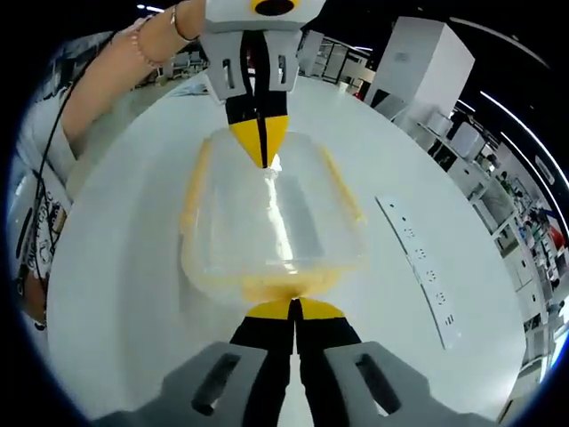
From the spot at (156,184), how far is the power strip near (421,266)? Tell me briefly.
43.0 cm
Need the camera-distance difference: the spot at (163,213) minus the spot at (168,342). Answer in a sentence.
It's 8.4 cm deeper.
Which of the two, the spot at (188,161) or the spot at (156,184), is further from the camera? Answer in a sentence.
The spot at (188,161) is the farther one.
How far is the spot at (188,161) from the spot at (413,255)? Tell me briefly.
About 40.1 cm apart.
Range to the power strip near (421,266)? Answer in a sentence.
The power strip near (421,266) sits about 24.2 cm away.
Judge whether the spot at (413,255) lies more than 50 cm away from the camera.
no
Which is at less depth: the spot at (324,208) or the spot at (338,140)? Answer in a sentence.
The spot at (324,208) is closer to the camera.
